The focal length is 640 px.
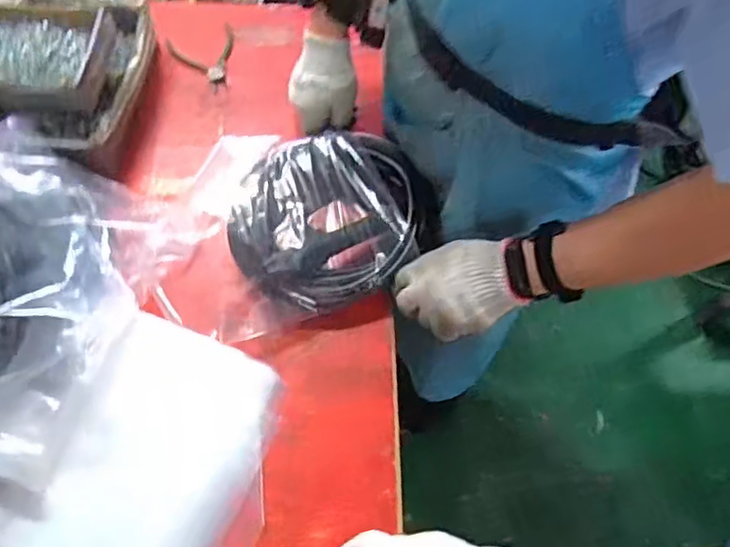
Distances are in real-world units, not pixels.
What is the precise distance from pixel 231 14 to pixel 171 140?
9.40 inches

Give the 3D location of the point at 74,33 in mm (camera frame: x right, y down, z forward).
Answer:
(-368, -304, 789)

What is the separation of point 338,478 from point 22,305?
14.16 inches

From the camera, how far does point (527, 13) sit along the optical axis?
0.508 meters

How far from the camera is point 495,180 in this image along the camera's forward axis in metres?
0.664

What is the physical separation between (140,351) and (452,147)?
1.289 ft

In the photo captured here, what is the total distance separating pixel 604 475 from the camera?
159.5cm

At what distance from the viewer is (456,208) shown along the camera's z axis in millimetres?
709

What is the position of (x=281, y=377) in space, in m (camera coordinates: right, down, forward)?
(-0.093, 0.115, 0.703)

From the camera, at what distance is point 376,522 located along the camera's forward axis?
2.129ft

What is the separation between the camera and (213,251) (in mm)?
747

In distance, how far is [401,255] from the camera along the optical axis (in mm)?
732

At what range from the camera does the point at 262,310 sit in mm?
719

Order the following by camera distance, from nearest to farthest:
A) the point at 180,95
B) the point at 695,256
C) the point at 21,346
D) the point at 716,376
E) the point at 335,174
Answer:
the point at 695,256, the point at 21,346, the point at 335,174, the point at 180,95, the point at 716,376

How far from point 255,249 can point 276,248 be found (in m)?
0.024

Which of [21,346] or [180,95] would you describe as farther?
[180,95]

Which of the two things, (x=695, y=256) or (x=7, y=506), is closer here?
(x=695, y=256)

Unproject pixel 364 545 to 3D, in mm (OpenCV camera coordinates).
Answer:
(-1, 227, 533)

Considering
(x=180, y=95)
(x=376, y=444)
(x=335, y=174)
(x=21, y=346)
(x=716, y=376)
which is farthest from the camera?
(x=716, y=376)

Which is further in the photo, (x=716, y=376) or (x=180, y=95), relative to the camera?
(x=716, y=376)

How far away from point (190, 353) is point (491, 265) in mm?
334

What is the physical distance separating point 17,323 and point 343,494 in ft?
1.200

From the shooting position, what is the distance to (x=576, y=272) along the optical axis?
58.1 cm
